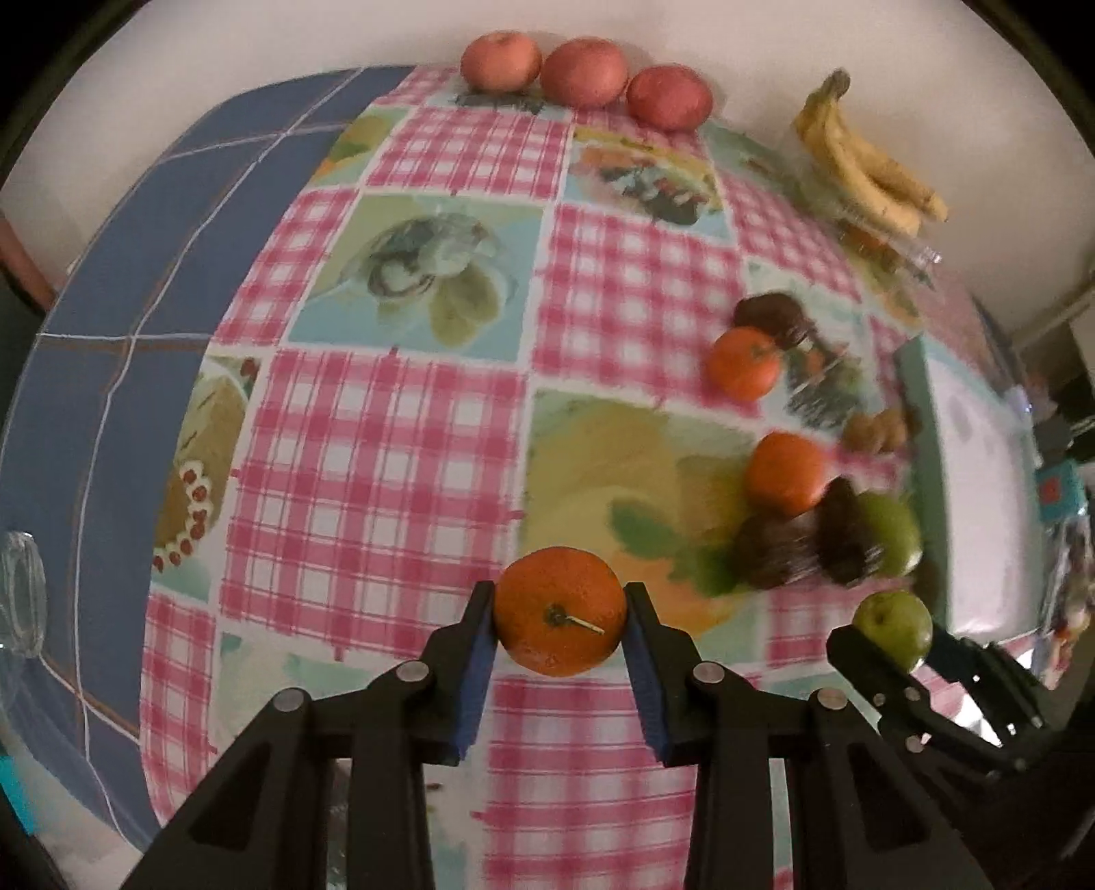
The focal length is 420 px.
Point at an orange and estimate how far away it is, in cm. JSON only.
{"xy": [556, 591], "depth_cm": 9.7}
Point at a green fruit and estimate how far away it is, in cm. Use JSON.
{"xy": [891, 520], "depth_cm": 16.8}
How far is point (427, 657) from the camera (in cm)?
7.9
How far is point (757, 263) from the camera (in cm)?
23.0
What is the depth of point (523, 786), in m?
0.134
